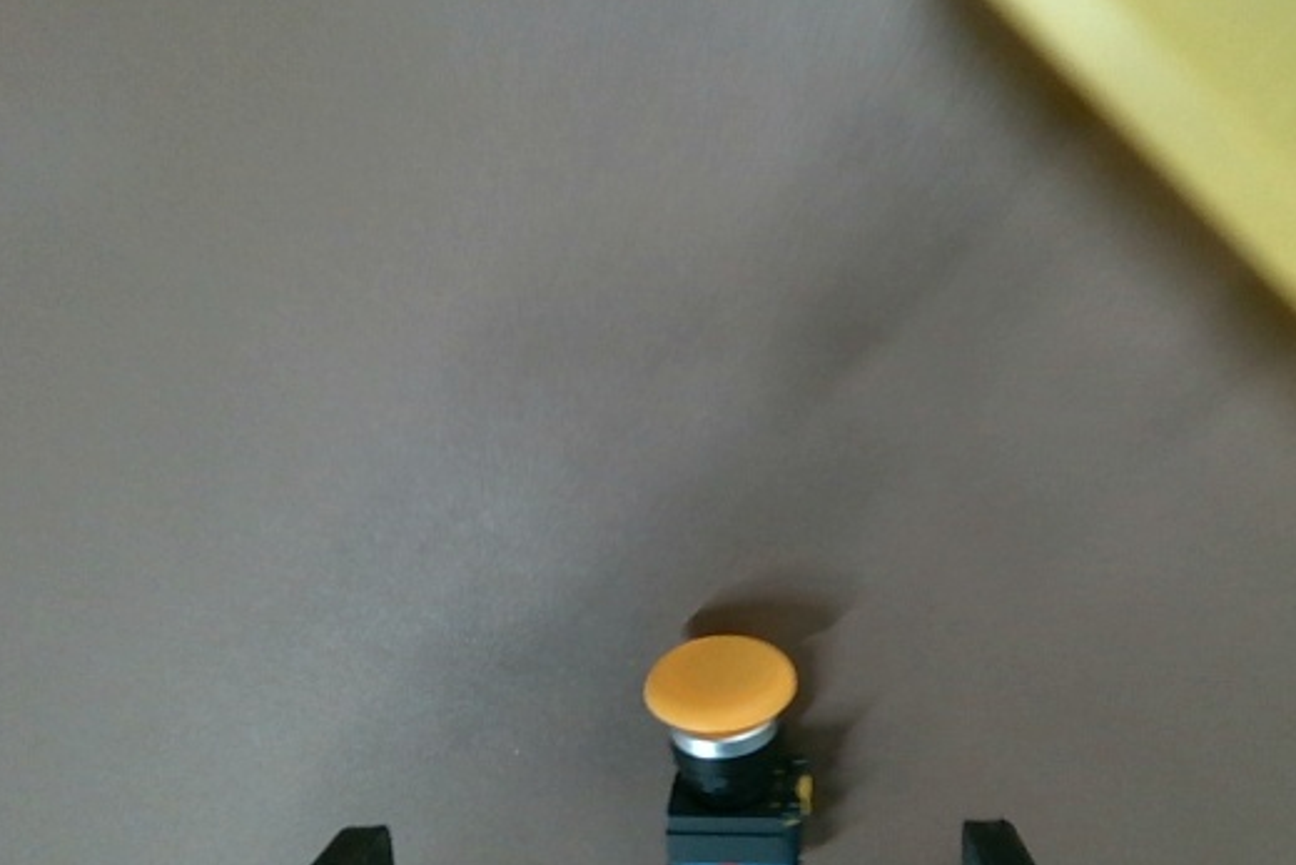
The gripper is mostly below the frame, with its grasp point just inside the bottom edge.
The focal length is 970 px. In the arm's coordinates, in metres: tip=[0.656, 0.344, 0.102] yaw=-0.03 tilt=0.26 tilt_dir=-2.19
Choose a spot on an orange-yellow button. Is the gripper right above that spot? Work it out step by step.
Orange-yellow button: pixel (714, 686)
Where the gripper would land: (754, 586)
Offset right in the image ~ -0.007 m
Offset up in the image ~ -0.018 m
Image right, in the arm's axes = (cos(yaw), sin(yaw)) = (cos(-0.03), sin(-0.03)) = (1.000, -0.030)
Image up, in the arm's axes = (-sin(yaw), cos(yaw)) = (0.030, 1.000)
Move = offset right * image right + offset up * image up = -0.007 * (1.000, -0.030) + (-0.018) * (0.030, 1.000) = (-0.008, -0.018) m
Goal = tip + move = (0.656, 0.344) + (-0.008, -0.018) = (0.648, 0.326) m
Length of the move = sqrt((-0.008)**2 + (-0.018)**2) = 0.01970 m
Lined up (within 0.02 m)? 0.01970 < 0.02, so yes
